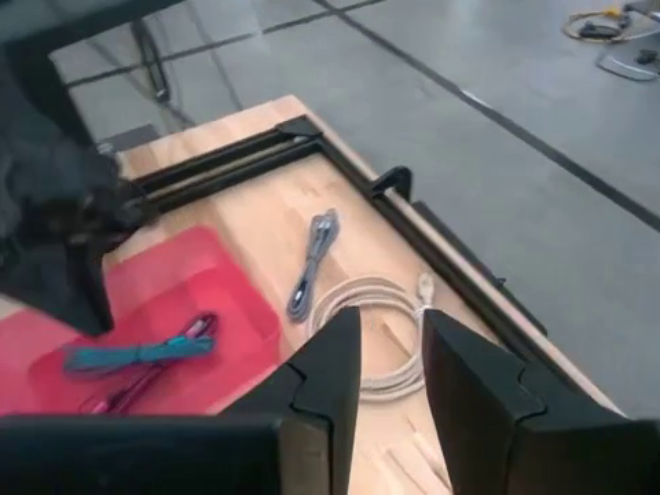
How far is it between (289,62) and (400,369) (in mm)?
2766

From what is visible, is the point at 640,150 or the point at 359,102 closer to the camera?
the point at 640,150

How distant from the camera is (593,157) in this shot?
2.10 meters

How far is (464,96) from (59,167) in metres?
2.51

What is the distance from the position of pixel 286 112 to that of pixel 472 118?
1.83 meters

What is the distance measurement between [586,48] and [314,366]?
11.414 ft

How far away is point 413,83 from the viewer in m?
2.64

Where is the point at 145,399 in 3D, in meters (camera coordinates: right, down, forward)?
(-0.191, 0.158, 0.470)

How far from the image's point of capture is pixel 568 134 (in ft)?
7.32

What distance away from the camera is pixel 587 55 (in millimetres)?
2771

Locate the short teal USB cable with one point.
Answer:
(136, 352)

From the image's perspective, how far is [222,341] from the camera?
1.676 ft

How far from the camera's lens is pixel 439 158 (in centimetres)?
214.6

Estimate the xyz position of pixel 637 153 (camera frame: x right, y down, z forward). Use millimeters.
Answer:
(1495, -458, 2098)

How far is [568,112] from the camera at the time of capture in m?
2.37

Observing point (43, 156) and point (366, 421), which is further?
point (366, 421)

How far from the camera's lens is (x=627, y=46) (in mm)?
2823

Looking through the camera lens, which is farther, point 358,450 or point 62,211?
point 358,450
